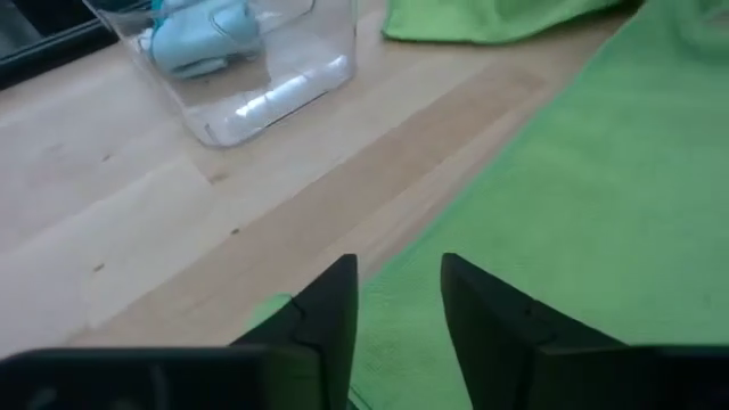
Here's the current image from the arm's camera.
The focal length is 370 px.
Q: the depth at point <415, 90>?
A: 0.296m
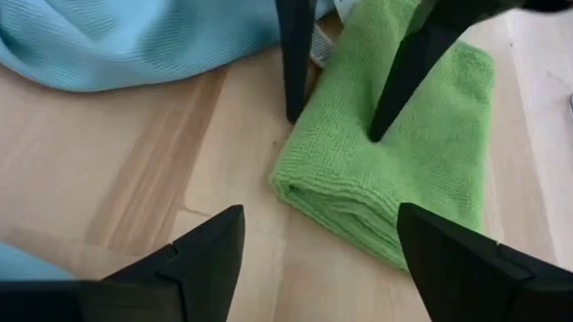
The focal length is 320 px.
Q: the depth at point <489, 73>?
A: 0.205m
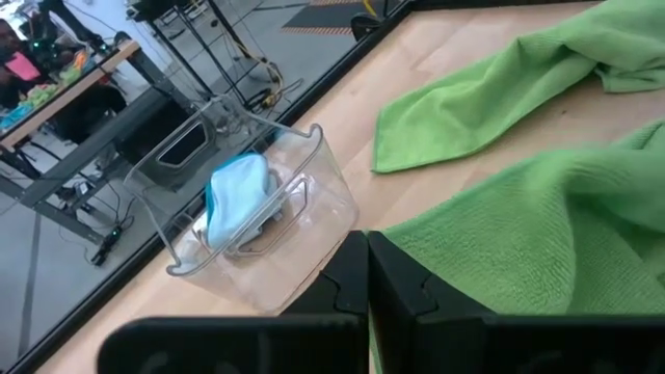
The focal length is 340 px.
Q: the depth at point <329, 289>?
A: 0.067m
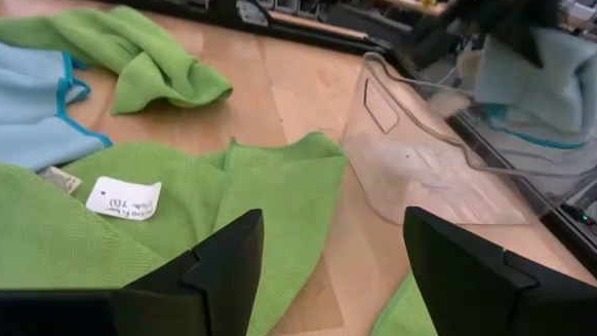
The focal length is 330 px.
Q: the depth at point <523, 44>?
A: 0.272m
